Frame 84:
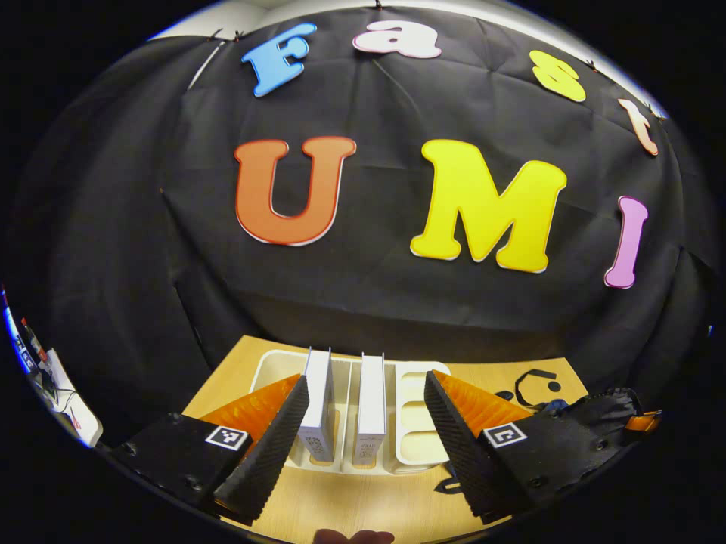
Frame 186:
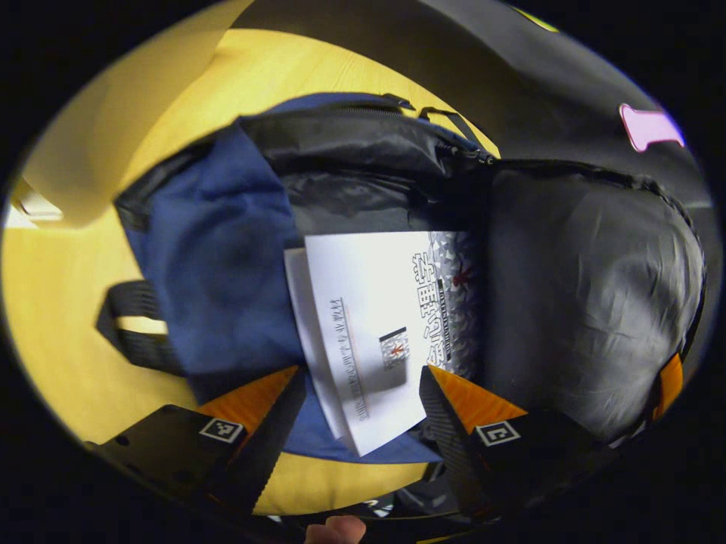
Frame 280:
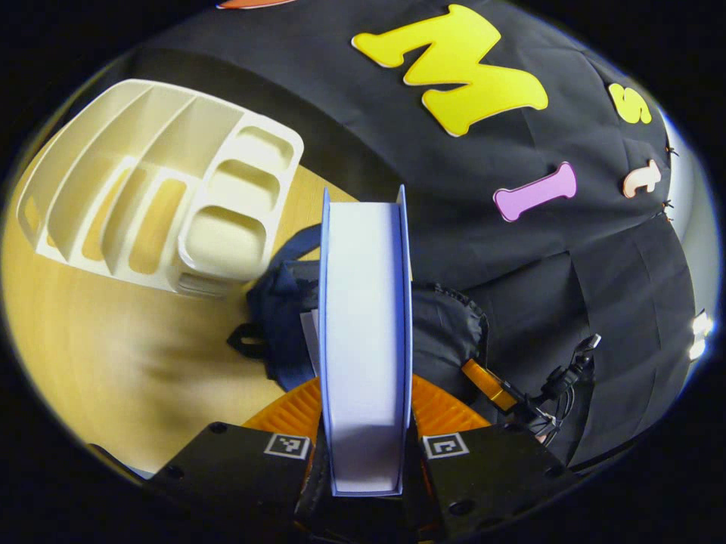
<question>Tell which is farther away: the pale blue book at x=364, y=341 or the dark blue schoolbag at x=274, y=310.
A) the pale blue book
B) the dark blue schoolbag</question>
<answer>B</answer>
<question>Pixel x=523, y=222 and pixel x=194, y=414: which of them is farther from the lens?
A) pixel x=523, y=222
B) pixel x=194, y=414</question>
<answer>A</answer>
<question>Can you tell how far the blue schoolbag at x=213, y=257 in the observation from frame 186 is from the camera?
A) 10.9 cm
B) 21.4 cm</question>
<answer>A</answer>
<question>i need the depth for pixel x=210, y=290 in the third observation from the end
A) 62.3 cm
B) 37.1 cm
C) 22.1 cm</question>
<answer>A</answer>
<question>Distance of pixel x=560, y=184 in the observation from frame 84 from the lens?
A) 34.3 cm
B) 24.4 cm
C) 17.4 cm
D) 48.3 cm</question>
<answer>A</answer>
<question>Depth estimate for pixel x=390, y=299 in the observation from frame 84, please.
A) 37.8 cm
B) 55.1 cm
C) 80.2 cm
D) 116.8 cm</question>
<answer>B</answer>
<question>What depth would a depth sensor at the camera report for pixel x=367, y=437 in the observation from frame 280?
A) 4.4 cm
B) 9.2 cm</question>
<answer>B</answer>
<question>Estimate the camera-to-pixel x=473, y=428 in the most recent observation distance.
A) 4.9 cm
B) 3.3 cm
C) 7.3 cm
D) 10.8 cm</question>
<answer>C</answer>
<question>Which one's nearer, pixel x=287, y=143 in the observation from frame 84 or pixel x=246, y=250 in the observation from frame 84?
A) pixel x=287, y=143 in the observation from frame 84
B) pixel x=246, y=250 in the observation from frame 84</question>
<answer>A</answer>
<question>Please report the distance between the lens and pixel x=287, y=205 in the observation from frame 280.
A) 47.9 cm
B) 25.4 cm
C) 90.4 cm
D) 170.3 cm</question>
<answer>A</answer>
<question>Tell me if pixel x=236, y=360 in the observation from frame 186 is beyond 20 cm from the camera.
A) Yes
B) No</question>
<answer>B</answer>
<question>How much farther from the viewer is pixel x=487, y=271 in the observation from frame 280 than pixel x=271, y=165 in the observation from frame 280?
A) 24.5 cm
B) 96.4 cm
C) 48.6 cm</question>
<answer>C</answer>
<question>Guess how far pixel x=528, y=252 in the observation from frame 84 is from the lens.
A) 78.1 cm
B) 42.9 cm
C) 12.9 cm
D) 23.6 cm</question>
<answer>B</answer>
